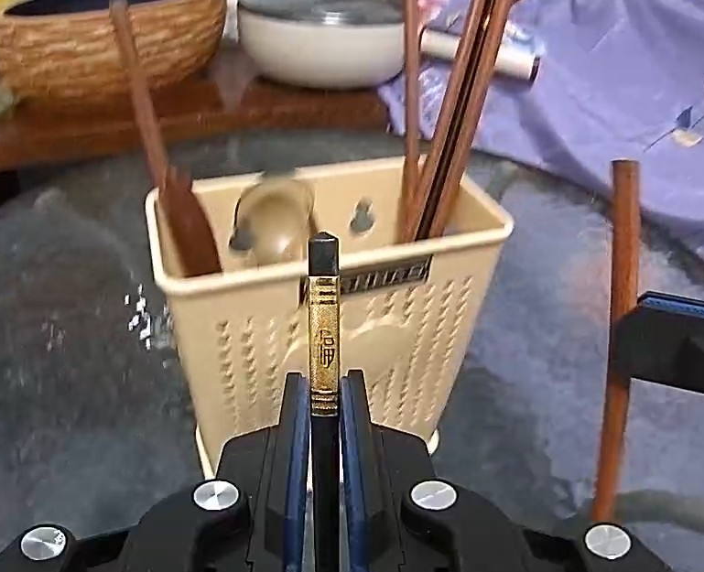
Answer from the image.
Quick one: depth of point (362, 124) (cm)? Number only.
77
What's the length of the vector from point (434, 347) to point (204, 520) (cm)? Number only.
19
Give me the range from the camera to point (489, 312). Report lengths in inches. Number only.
17
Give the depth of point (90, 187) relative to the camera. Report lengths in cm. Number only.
54
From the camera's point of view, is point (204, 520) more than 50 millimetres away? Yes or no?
yes
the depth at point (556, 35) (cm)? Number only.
93
